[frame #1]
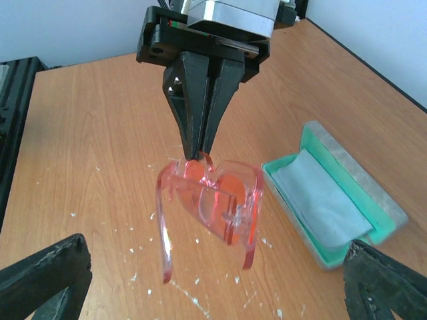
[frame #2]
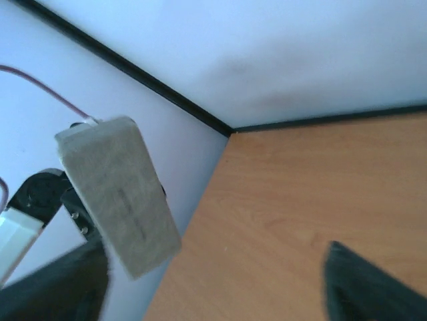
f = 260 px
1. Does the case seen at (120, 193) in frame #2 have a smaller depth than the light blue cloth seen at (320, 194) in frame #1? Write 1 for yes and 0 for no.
1
